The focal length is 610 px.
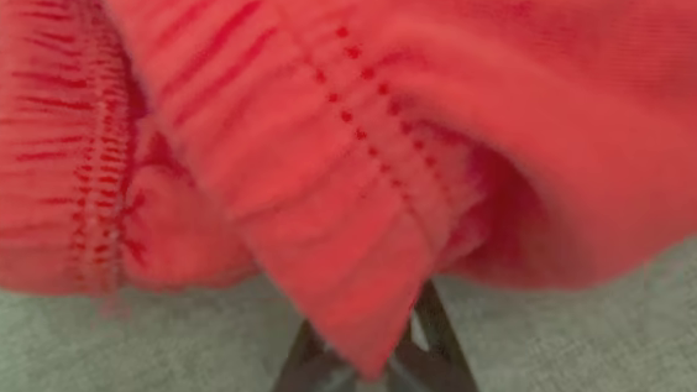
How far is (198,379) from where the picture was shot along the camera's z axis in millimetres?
98

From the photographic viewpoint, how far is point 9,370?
97 mm

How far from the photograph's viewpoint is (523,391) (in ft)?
0.332

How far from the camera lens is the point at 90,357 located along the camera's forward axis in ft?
0.324

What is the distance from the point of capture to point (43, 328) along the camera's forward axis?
10.0 centimetres

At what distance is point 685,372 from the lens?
0.104 meters

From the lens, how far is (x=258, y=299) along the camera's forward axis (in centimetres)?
10.4

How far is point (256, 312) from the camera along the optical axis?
0.338 feet

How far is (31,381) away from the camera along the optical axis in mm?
97
